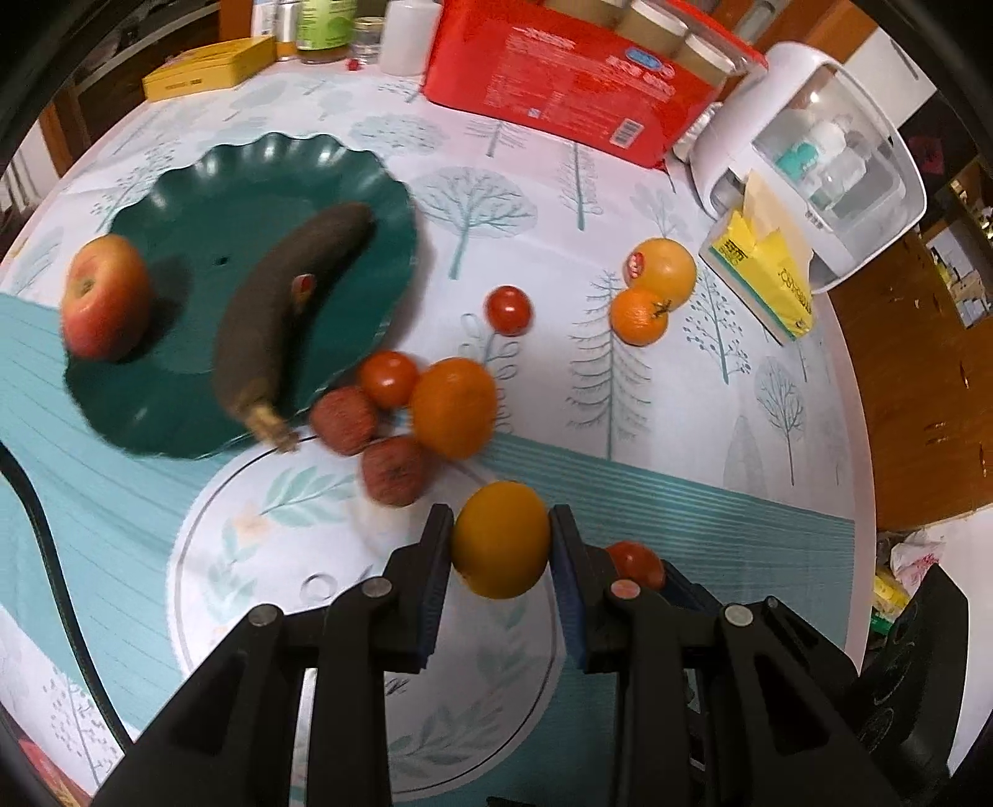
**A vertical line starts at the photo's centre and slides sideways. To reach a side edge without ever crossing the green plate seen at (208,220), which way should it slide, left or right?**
right

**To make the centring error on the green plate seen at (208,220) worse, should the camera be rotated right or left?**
right

